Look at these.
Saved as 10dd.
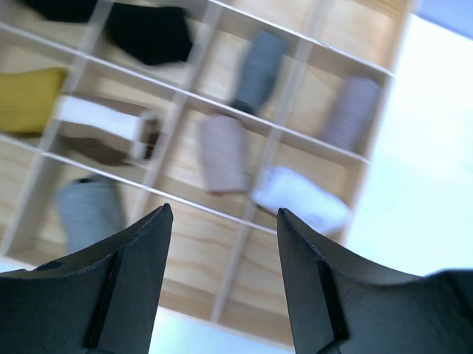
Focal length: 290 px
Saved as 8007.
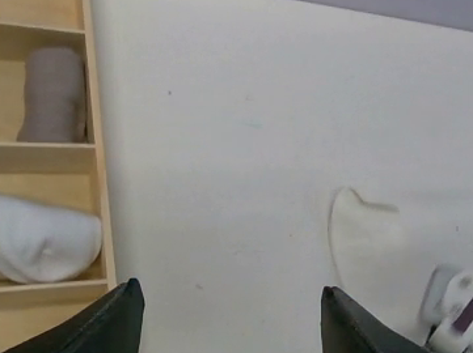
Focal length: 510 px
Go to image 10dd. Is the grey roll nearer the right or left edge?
Left.
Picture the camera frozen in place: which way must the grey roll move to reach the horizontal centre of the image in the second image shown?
Right.
